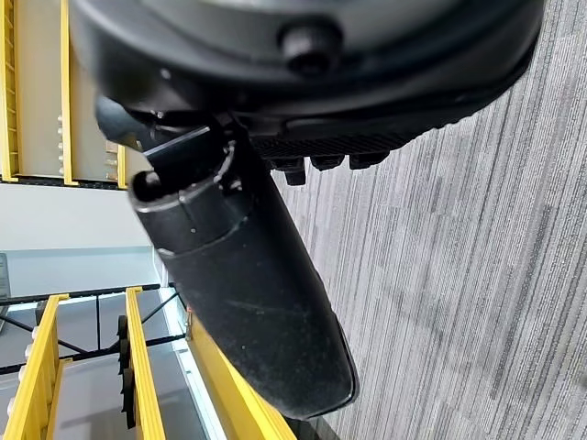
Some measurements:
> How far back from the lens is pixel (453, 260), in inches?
24.6 in
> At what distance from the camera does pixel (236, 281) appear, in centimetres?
6.2 cm
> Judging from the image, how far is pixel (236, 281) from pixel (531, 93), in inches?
27.0 in
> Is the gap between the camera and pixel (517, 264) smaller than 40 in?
yes
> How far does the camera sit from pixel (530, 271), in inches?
20.1 in
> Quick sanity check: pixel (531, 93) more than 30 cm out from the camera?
yes
